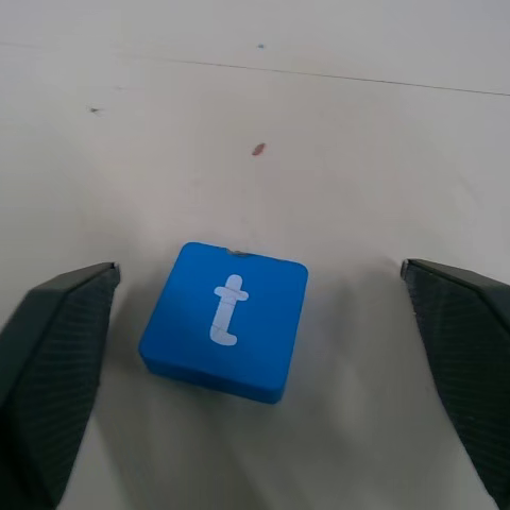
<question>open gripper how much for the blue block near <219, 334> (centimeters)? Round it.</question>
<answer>3 centimeters, roughly.</answer>
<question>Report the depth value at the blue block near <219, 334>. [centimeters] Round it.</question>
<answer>9 centimeters.</answer>
